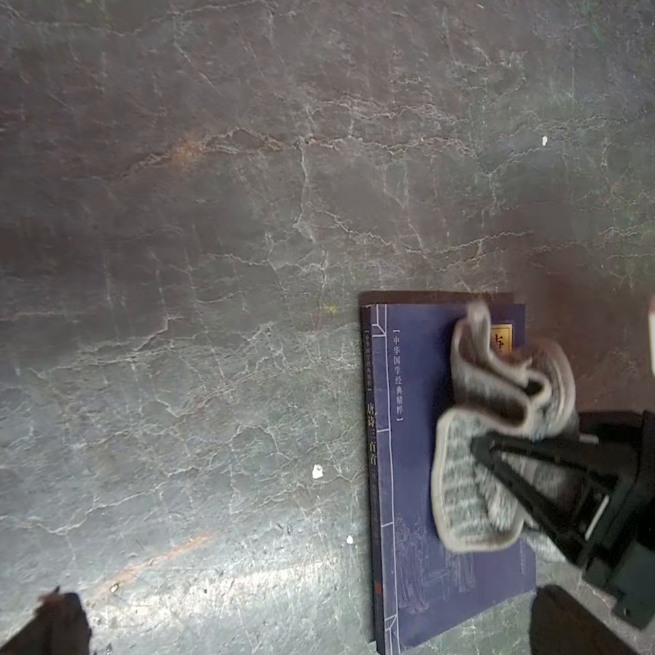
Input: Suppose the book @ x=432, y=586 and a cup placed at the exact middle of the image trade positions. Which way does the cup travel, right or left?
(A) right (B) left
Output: (A) right
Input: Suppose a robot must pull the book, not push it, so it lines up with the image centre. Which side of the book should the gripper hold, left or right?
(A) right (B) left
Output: (B) left
